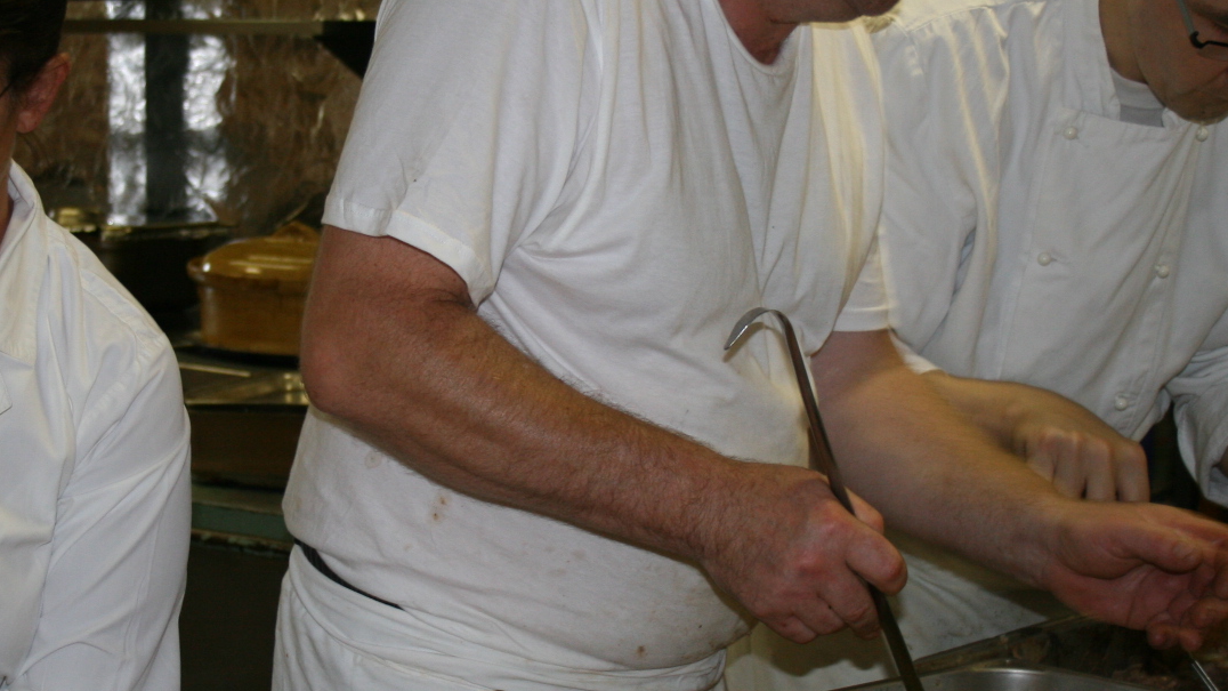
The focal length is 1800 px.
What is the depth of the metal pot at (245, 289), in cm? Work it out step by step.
Edge pixels: (291, 222), (291, 355)
True size ≈ 24.8 cm
Size in the image = 355 − 222 = 133 px
Depth = focal length × true size / size in the image = 1800 × 24.8 / 133 = 335.6 cm
